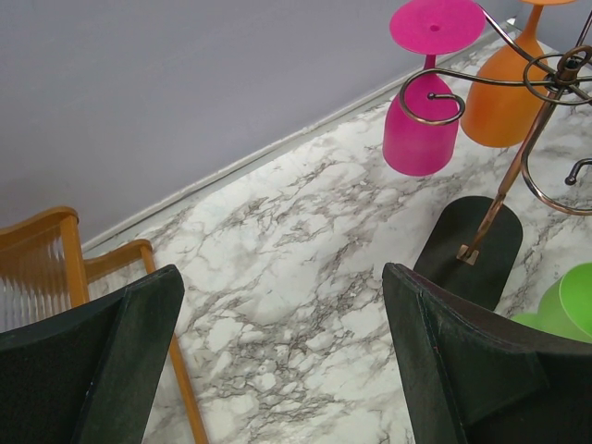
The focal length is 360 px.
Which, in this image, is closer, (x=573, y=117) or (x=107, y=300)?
(x=107, y=300)

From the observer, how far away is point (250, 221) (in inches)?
24.91

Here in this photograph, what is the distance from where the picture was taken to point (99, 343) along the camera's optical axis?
8.7 centimetres

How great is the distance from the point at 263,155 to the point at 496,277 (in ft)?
1.486

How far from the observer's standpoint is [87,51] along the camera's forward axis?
17.53 inches

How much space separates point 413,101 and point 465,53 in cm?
54.9

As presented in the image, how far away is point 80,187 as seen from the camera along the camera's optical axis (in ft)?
1.898

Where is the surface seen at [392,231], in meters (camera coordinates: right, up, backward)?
(0.150, -0.008, -0.585)

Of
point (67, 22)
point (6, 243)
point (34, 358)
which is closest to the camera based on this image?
point (34, 358)

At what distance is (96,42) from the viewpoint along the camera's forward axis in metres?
0.444

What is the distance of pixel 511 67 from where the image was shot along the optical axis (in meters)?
0.363

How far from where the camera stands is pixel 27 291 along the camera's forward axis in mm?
486

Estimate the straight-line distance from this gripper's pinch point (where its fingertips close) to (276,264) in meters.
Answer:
0.439

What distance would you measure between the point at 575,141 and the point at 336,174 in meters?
0.418

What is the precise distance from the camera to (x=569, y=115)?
0.651m

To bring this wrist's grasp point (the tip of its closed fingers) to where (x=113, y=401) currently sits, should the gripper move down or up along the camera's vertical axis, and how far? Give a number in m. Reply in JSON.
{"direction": "down", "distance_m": 0.027}

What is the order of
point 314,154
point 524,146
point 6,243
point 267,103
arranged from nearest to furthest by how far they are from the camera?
point 524,146 < point 6,243 < point 267,103 < point 314,154

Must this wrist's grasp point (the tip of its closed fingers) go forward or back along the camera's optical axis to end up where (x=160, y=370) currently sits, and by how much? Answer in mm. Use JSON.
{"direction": "back", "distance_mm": 24}

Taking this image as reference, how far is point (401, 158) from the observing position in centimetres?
40.0

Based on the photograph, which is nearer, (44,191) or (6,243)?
(6,243)

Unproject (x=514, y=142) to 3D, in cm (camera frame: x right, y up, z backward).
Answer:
(24.9, 9.7, -41.6)

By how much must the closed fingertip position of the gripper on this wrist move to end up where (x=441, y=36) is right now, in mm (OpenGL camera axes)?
(123, 173, -143)

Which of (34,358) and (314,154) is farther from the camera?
(314,154)

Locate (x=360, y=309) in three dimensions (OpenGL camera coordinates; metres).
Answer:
(0.089, -0.120, -0.530)

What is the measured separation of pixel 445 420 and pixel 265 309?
47.5cm

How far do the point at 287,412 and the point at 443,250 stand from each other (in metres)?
0.317

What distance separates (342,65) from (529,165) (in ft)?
1.217
